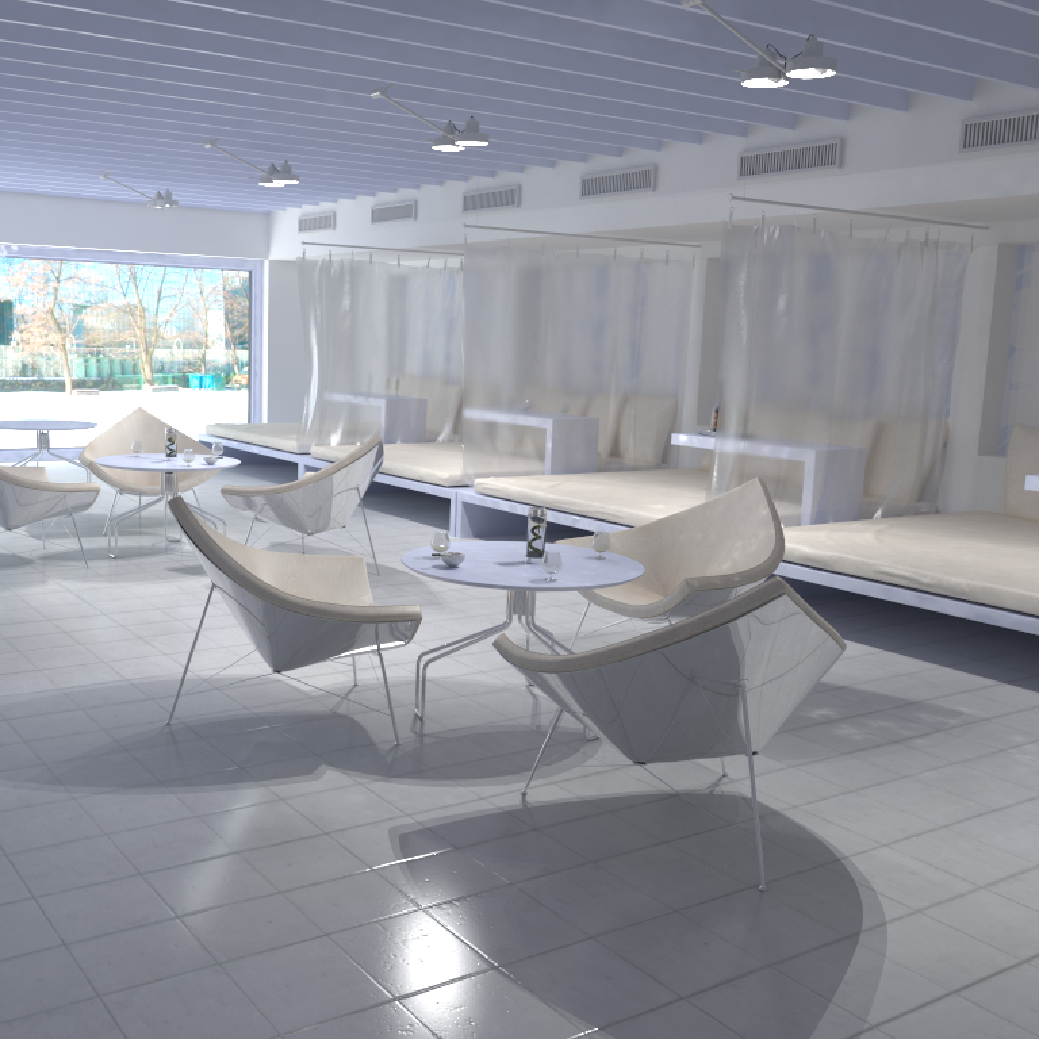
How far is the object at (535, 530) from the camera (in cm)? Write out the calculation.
Opposite edges: (536, 505), (535, 561)
Actual size ≈ 19.1 cm
Size in the image = √((536 − 535)² + (561 − 505)²) = 56 px
Focal length ≈ 1200 px
Depth = focal length × actual size ÷ size in the image = 1200 × 19.1 ÷ 56 = 409.3 cm
